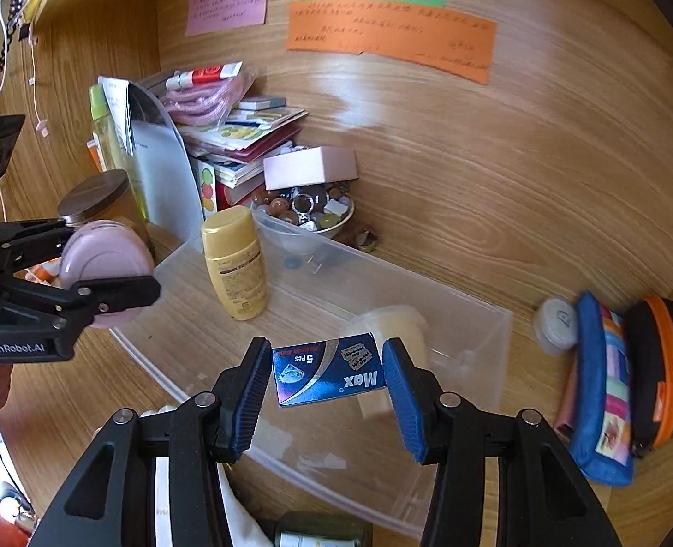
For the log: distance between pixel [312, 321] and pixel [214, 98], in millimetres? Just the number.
237
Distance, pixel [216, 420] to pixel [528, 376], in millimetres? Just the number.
283
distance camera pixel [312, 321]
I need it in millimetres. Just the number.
258
